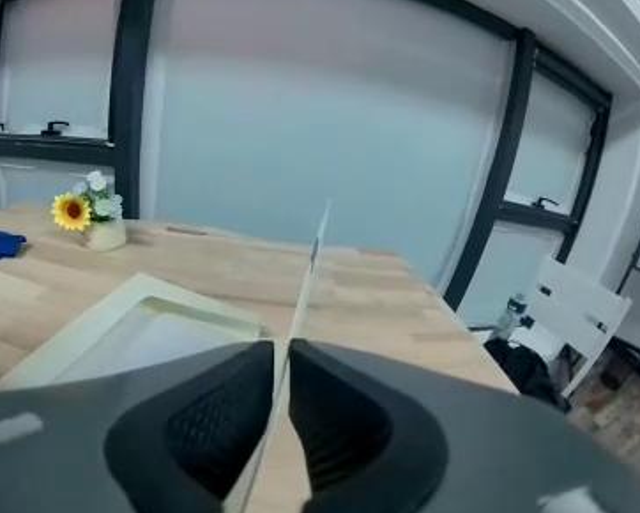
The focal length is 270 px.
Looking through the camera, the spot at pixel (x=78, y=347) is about 26.4 cm away.
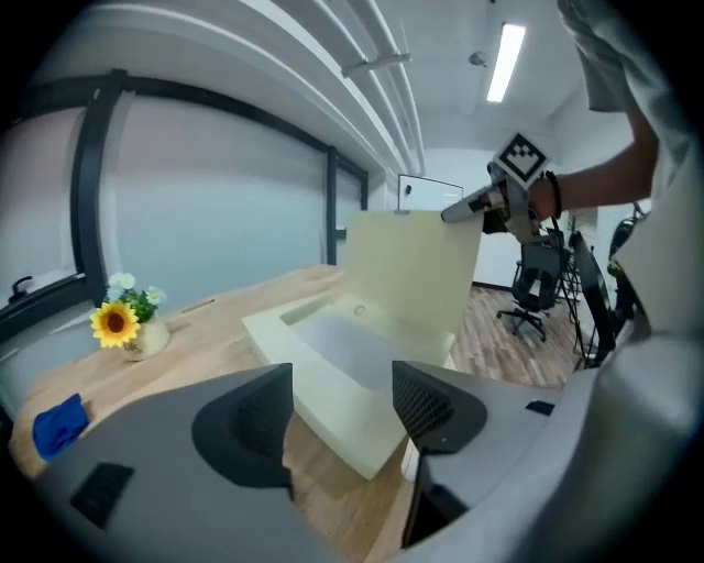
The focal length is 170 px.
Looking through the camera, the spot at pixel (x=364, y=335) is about 32.2 cm away.
